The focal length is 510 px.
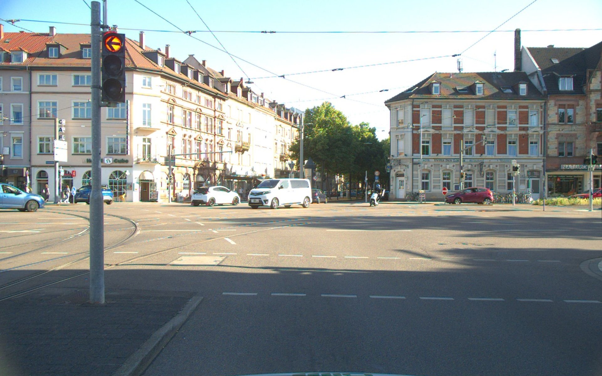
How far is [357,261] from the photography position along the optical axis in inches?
399

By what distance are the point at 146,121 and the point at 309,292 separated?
5455 centimetres

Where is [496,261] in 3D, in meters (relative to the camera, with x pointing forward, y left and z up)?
(10.41, -3.92, -1.51)

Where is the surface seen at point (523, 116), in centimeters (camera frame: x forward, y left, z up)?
(5819, -2499, 749)

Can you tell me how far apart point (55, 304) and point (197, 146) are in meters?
63.8

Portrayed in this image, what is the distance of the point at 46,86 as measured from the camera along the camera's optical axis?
57.1 meters

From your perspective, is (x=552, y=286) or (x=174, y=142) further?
(x=174, y=142)

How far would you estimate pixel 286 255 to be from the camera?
10.7 meters

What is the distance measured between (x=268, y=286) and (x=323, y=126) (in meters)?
61.2

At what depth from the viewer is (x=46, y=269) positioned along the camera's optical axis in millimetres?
8628

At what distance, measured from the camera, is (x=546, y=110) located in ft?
191

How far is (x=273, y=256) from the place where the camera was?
10410 millimetres

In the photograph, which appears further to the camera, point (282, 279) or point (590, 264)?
point (590, 264)

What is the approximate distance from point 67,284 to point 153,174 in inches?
2070

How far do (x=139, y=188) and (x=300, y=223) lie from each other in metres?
42.1

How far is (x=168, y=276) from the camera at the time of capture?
796 centimetres

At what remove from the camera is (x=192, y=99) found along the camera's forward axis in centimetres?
6691

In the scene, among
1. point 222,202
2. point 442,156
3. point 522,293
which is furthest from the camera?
point 442,156

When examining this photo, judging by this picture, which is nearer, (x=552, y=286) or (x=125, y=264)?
(x=552, y=286)

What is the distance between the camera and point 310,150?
225 ft

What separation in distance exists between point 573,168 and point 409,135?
1922 centimetres

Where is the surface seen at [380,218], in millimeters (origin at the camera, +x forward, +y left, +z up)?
(22539, -3323, -1419)

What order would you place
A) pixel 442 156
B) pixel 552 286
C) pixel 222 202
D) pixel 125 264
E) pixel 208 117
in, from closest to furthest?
pixel 552 286
pixel 125 264
pixel 222 202
pixel 442 156
pixel 208 117
